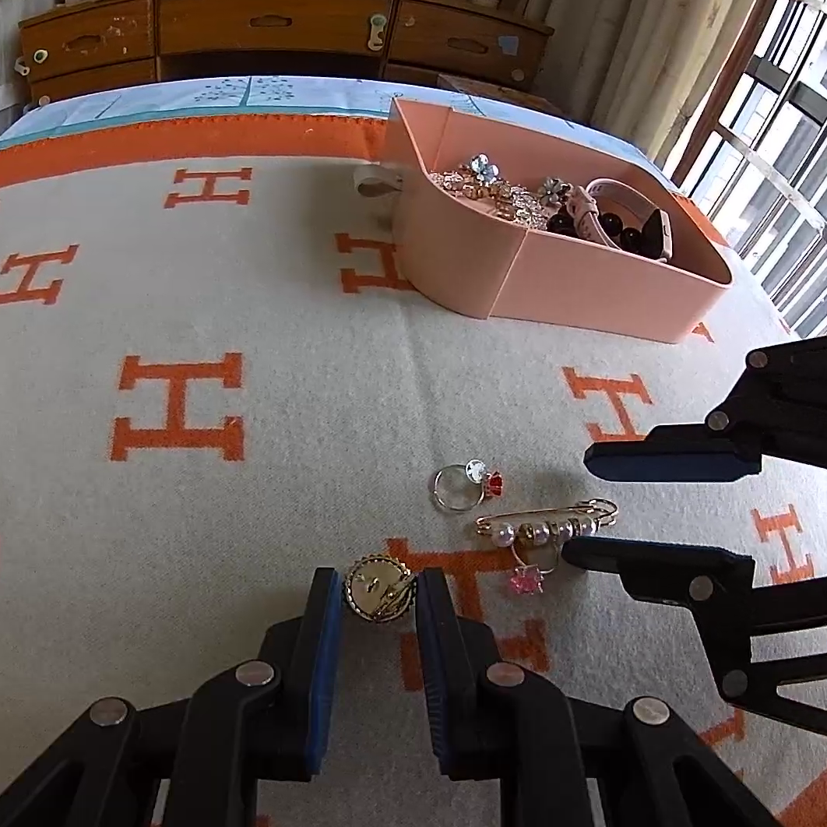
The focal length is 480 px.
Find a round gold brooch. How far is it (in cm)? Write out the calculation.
Location: (379, 588)
Edges: (378, 554), (378, 623)
Size in pixels = 623 - 554 = 69 px
Physical size: about 1.9 cm
Distance = focal length * physical size / size in pixels = 480 * 1.9 / 69 = 13.2 cm
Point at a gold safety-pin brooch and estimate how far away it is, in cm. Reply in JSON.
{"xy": [545, 529], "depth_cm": 14.6}
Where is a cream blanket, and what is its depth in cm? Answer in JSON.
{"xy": [234, 543], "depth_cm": 13.4}
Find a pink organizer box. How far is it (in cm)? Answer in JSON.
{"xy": [576, 279], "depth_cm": 17.5}
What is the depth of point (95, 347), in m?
0.159
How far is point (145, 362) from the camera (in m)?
0.159
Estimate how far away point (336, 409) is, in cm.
16.1
